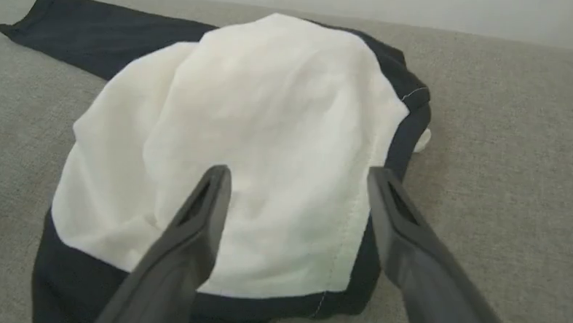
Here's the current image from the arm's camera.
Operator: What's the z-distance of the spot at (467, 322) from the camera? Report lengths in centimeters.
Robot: 6.3 centimeters
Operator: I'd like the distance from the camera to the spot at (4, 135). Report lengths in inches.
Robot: 10.4 inches
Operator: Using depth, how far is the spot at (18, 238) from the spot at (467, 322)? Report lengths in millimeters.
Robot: 240 millimeters
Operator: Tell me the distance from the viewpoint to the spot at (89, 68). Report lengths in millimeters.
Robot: 309 millimeters
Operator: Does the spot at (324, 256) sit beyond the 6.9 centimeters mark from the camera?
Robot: Yes
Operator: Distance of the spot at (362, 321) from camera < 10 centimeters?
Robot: No
